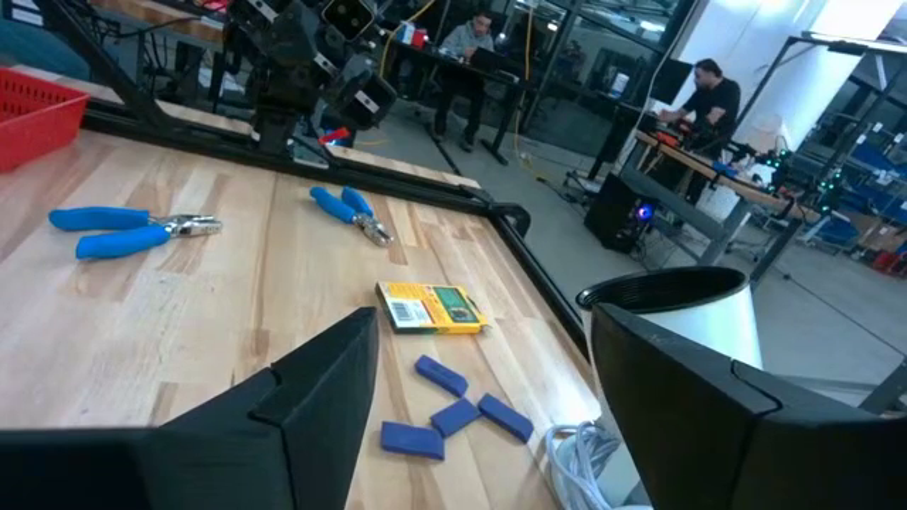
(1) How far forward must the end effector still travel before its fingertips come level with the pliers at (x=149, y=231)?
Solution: The pliers at (x=149, y=231) are 12.1 inches ahead.
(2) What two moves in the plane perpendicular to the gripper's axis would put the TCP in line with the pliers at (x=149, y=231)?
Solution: You'd move 11.5 inches to the left and 3.0 inches down.
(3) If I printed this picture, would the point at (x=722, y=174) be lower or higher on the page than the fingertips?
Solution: In the picture, the point at (x=722, y=174) appears higher than the fingertips.
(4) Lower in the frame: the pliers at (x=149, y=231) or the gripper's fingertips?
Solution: The gripper's fingertips are lower in the frame.
